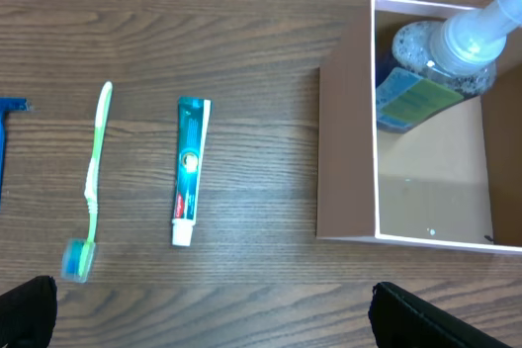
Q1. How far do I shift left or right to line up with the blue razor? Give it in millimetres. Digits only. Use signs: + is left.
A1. 201

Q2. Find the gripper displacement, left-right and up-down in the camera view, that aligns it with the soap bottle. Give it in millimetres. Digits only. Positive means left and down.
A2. [-164, -39]

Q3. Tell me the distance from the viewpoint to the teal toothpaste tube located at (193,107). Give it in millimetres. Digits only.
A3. 319

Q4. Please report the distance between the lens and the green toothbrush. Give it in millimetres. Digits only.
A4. 279

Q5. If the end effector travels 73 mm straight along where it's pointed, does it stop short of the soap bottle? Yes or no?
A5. yes

